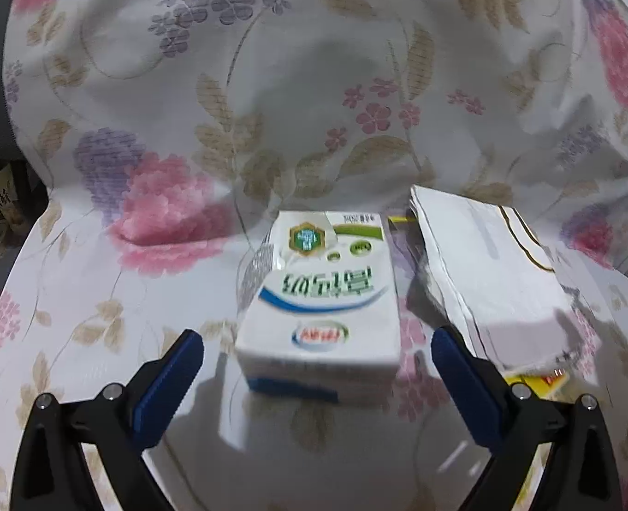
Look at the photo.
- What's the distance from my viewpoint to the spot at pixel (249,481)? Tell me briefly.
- 0.09 m from the camera.
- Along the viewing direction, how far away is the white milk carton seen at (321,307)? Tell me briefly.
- 0.12 m.
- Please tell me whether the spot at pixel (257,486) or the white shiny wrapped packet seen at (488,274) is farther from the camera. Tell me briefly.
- The white shiny wrapped packet seen at (488,274) is the farther one.
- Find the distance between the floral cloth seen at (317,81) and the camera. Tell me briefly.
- The camera is 0.13 m from the floral cloth seen at (317,81).
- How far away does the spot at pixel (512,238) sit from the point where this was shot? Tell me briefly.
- It's about 0.18 m away.
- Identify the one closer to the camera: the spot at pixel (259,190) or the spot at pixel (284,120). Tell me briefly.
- Closer: the spot at pixel (284,120)
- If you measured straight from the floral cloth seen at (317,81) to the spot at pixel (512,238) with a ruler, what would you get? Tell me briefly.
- Roughly 0.18 m in a straight line.
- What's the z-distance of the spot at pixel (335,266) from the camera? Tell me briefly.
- It's 0.14 m away.
